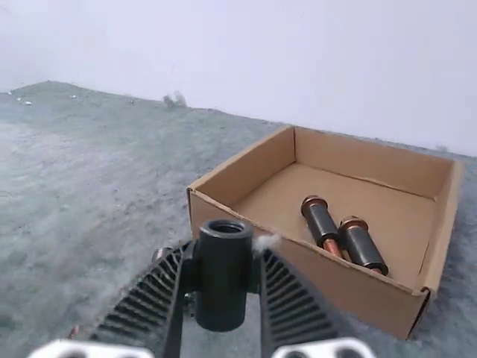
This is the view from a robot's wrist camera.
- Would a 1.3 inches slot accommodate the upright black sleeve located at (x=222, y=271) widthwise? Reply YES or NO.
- YES.
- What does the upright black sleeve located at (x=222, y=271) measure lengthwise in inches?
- 1.5 inches.
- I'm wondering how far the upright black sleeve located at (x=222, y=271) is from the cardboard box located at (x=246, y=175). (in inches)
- 6.7 inches.
